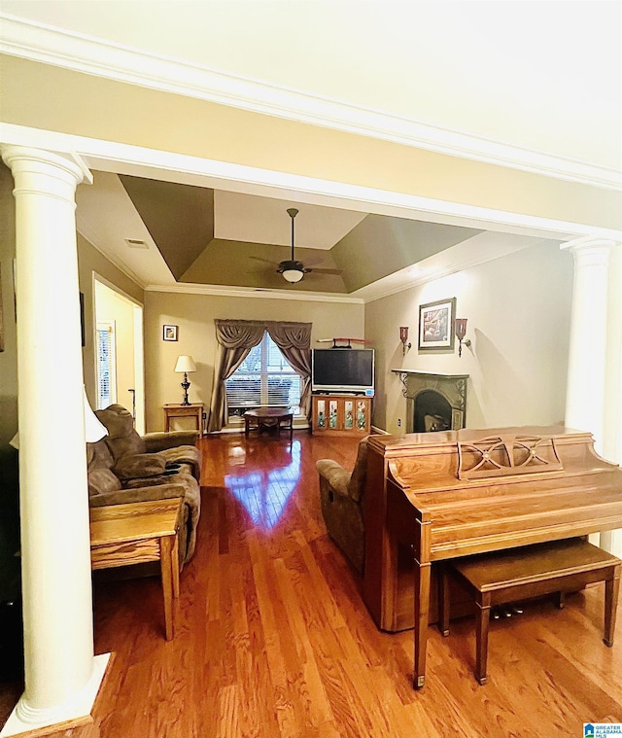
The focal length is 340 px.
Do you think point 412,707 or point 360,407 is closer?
point 412,707

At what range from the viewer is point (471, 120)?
1.82 metres

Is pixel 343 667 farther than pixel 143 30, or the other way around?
pixel 343 667

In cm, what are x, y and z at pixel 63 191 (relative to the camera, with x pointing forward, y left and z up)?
(136, 98, 70)

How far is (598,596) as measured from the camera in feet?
7.17

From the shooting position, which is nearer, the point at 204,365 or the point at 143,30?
the point at 143,30

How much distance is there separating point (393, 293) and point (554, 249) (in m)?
3.07

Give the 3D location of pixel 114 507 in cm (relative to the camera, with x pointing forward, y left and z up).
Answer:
(200, 114, -80)

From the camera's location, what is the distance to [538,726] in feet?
4.63

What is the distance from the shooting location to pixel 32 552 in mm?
1359

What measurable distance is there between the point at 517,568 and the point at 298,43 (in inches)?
101

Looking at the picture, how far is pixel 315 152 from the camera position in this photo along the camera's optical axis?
5.66 feet

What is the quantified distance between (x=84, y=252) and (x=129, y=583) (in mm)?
2673

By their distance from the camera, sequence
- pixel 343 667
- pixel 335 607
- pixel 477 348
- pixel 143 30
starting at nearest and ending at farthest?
pixel 143 30
pixel 343 667
pixel 335 607
pixel 477 348

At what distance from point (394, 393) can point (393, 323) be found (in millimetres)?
1235

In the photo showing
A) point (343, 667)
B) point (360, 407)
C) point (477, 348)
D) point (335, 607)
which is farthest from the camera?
point (360, 407)

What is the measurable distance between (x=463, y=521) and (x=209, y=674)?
1.40 metres

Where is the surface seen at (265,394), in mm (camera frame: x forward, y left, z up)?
(6828, 897, -501)

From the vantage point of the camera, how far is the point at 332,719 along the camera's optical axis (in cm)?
144

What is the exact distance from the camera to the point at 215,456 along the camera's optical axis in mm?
5094

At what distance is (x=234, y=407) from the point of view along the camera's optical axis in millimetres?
6617

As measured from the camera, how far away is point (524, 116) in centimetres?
180

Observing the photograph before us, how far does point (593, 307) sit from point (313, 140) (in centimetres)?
213
